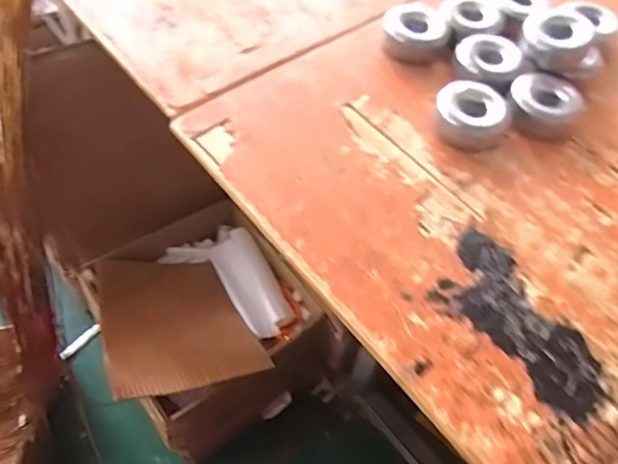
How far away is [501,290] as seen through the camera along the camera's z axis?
46.8 cm

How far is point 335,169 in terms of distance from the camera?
0.537 metres

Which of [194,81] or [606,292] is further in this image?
[194,81]

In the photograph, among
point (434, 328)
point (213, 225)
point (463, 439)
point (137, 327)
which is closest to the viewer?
point (463, 439)

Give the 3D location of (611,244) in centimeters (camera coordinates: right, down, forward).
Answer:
(28.4, 1.2, 50.8)

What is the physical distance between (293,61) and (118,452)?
862 mm

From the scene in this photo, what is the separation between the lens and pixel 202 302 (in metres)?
0.912

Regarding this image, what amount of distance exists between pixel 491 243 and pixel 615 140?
0.685 feet

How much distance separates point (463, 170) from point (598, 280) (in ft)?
0.521

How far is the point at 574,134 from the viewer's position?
57.3 centimetres

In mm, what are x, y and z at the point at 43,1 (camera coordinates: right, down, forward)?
(-551, -478, 1120)

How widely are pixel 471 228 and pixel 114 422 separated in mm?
881

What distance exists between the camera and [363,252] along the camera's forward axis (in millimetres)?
482

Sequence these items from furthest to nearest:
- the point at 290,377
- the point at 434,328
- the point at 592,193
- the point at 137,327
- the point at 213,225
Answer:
the point at 213,225
the point at 290,377
the point at 137,327
the point at 592,193
the point at 434,328

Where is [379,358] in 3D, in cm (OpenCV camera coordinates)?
(5.7, 10.3, 43.9)

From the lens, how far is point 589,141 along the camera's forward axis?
571 mm

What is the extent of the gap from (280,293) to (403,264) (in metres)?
0.502

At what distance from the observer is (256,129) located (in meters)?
0.562

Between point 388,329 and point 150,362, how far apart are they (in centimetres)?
47.3

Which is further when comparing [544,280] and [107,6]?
[107,6]

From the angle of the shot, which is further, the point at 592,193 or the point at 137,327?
the point at 137,327

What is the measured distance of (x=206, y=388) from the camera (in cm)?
82.0

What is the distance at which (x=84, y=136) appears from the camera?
0.823 metres
